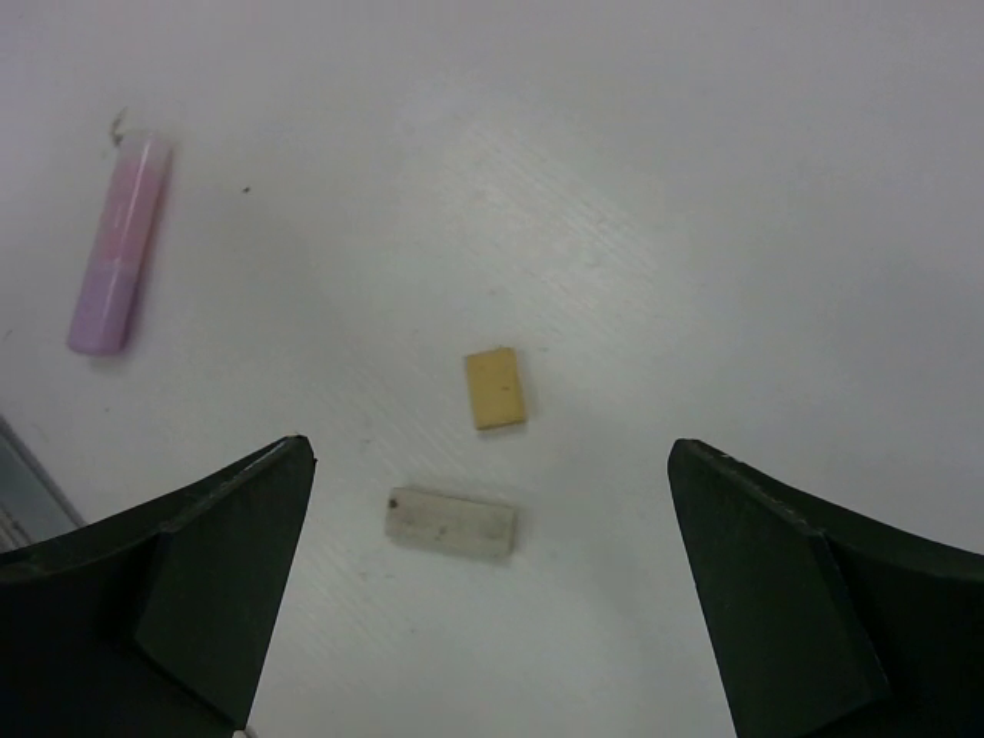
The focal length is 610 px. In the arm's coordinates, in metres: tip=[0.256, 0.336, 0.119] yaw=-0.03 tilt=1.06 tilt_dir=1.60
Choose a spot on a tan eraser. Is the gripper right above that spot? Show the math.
Tan eraser: at (497, 403)
Spot straight below the gripper: (520, 469)
Offset right in the image ≈ -0.008 m
Offset up in the image ≈ 0.027 m
Image right, in the arm's axes = (cos(yaw), sin(yaw)) = (cos(-0.03), sin(-0.03)) = (1.000, -0.030)
Image up, in the arm's axes = (-sin(yaw), cos(yaw)) = (0.030, 1.000)
Move = offset right × image right + offset up × image up = -0.008 × (1.000, -0.030) + 0.027 × (0.030, 1.000) = (-0.007, 0.027) m
Goal = tip + move = (0.256, 0.336) + (-0.007, 0.027) = (0.249, 0.363) m
Length of the move = √((-0.007)² + 0.027²) = 0.028 m
Lined up (within 0.02 m)? 0.028 ≥ 0.02, so no
